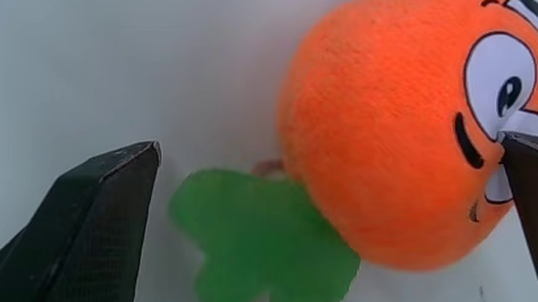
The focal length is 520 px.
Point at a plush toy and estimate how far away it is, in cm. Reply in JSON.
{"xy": [452, 55], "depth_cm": 9.8}
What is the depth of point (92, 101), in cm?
10.9
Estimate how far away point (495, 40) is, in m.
0.102
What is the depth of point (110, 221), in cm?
7.5
